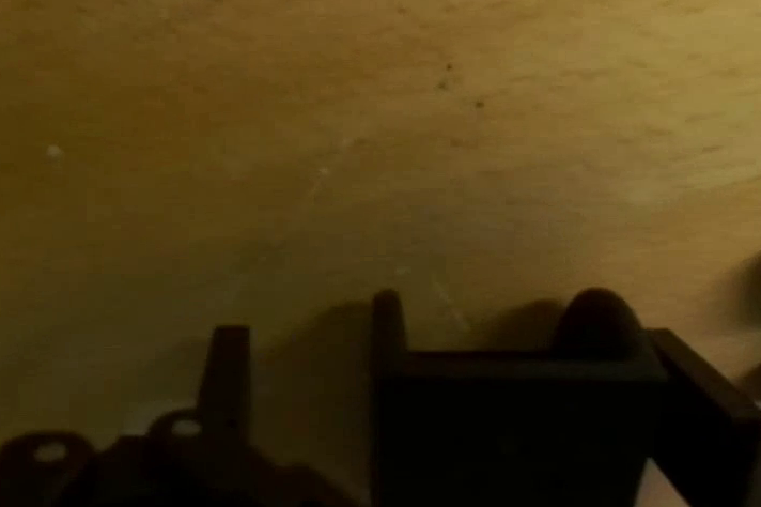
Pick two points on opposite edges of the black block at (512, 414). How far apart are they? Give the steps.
Real span ≈ 5.0 cm
Endpoints: (369, 413), (659, 416)
Apparent span = √((659 − 369)² + (416 − 413)²) = 290 px
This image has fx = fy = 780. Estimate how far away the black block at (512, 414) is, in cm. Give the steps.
Depth = focal length × real span ÷ apparent span = 780 × 5.0 ÷ 290 = 13.4 cm
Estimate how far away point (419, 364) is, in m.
0.14
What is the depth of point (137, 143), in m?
0.15
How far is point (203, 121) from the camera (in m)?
0.15
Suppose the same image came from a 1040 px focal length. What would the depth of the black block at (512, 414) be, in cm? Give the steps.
Depth = focal length × real span ÷ apparent span = 1040 × 5.0 ÷ 290 = 17.9 cm
